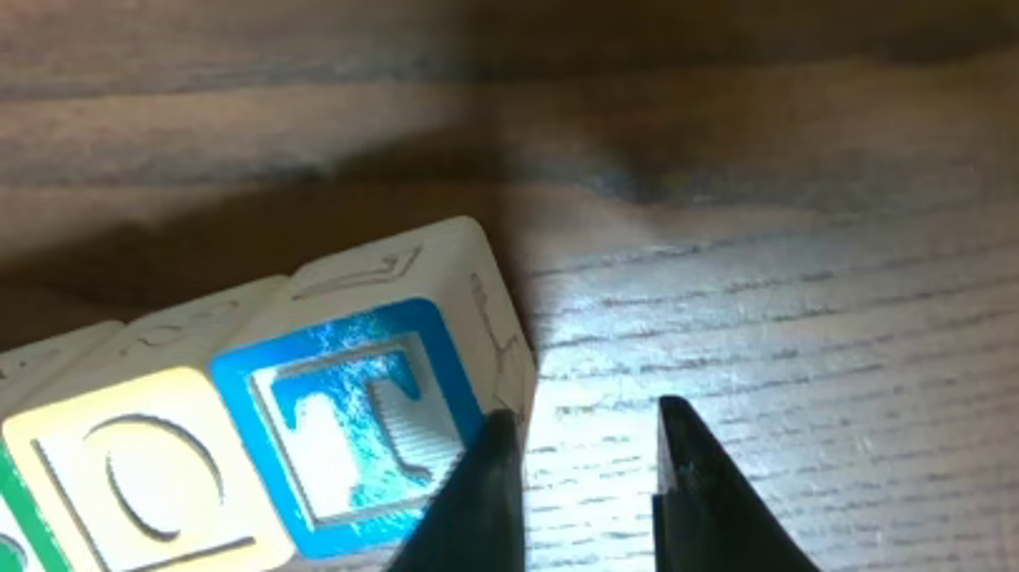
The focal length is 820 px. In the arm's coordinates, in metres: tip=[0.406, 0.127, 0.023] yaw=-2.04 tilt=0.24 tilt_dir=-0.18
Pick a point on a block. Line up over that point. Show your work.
Block: pixel (380, 354)
Going straight down, the gripper lands at: (579, 361)
Gap right in the image ≈ -0.022 m
Gap up in the image ≈ 0.014 m
Image right, in the arm's axes = (cos(yaw), sin(yaw)) = (cos(-2.04), sin(-2.04)) = (-0.452, -0.892)
Image up, in the arm's axes = (-sin(yaw), cos(yaw)) = (0.892, -0.452)
Move = gap right × image right + gap up × image up = -0.022 × (-0.452, -0.892) + 0.014 × (0.892, -0.452) = (0.022, 0.013) m
New position = tip + move = (0.406, 0.127) + (0.022, 0.013) = (0.428, 0.140) m
Length of the move = √(0.022² + 0.013²) = 0.026 m
Lined up to begin with (within 0.02 m)? 0.026 ≥ 0.02, so no
